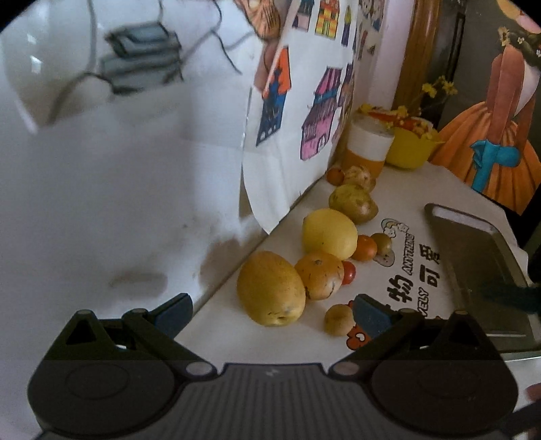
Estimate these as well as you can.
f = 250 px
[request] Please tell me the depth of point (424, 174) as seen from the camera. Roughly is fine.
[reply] 20 in
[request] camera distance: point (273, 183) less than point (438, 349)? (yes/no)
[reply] no
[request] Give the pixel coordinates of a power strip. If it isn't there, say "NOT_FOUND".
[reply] NOT_FOUND
